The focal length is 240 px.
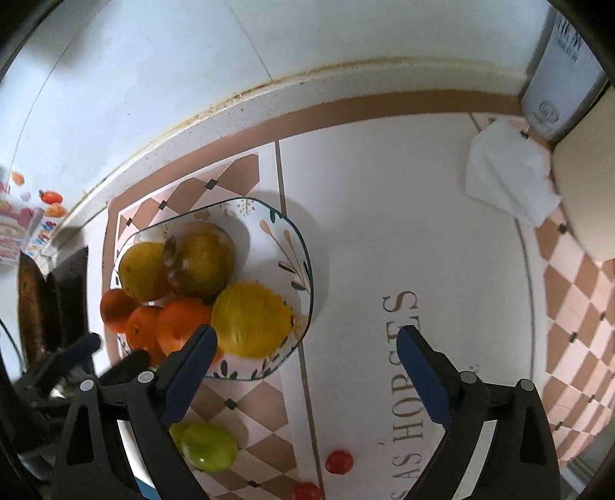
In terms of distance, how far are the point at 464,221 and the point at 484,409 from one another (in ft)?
0.573

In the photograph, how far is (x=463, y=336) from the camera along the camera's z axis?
0.535ft

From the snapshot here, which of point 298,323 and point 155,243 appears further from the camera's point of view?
point 155,243

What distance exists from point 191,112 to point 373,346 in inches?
12.23

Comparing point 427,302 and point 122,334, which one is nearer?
point 427,302

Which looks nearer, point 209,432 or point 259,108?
point 209,432

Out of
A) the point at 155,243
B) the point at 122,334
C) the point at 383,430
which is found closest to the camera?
the point at 383,430

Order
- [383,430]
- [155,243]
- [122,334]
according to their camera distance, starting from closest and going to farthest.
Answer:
1. [383,430]
2. [155,243]
3. [122,334]

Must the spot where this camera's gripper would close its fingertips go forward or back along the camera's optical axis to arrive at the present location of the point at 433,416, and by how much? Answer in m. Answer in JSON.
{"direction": "back", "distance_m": 0.066}

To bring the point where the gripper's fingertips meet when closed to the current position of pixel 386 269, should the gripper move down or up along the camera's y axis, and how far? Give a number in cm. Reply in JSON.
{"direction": "up", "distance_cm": 2.9}

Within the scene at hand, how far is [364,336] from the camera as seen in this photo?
0.186 meters

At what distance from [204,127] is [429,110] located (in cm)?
25.9

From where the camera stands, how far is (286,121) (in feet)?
0.774

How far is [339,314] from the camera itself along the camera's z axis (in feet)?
0.636

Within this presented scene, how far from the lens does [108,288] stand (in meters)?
0.285

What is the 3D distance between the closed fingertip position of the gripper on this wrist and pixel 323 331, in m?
0.072

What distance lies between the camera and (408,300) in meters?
0.181

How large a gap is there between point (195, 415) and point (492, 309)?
0.331m

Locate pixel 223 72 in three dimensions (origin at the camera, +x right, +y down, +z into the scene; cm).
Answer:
(-8.2, -18.9, 17.1)

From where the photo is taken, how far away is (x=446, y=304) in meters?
0.172

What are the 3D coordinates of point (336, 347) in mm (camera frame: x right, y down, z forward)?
(26, 73, 191)

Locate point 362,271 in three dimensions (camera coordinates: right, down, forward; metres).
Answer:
(0.047, 0.008, 0.194)

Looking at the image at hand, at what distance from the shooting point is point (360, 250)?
19.7 cm

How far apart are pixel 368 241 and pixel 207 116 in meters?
0.223

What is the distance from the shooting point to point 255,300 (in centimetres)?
15.4

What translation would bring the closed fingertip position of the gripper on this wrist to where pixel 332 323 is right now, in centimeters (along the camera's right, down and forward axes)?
(2.1, 1.6, 6.5)

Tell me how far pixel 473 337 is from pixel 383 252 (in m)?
0.112
